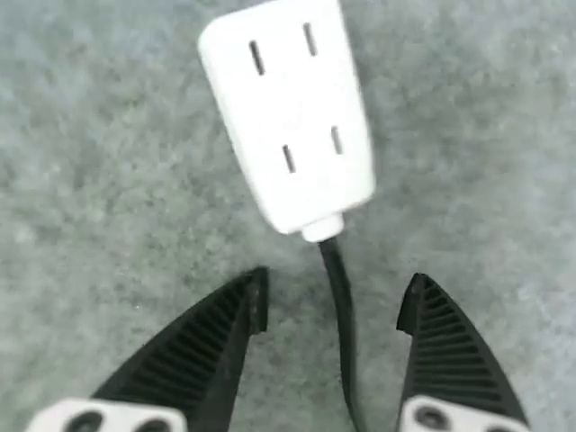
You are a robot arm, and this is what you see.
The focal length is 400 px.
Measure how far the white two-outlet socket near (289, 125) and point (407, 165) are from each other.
4.7 centimetres.
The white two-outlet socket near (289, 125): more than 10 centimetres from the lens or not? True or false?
False.
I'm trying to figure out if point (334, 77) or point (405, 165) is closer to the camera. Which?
Point (334, 77).
